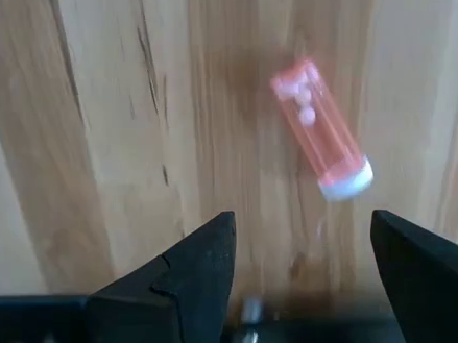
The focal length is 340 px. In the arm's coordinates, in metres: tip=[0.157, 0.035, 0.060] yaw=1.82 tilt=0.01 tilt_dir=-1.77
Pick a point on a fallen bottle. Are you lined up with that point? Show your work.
Fallen bottle: pixel (321, 129)
Going straight down, the gripper lands at: (298, 152)
Error right in the picture ≈ 0.011 m
Error up in the picture ≈ 0.012 m
Picture right, in the arm's axes = (cos(yaw), sin(yaw)) = (cos(1.82), sin(1.82)) = (-0.247, 0.969)
Picture up, in the arm's axes = (-sin(yaw), cos(yaw)) = (-0.969, -0.247)
Move = error right · picture right + error up · picture up = 0.011 · (-0.247, 0.969) + 0.012 · (-0.969, -0.247) = (-0.014, 0.008) m
New position = tip + move = (0.157, 0.035) + (-0.014, 0.008) = (0.143, 0.043) m
Length of the move = √((-0.014)² + 0.008²) = 0.016 m
Lined up (within 0.02 m)? 0.016 < 0.02, so yes
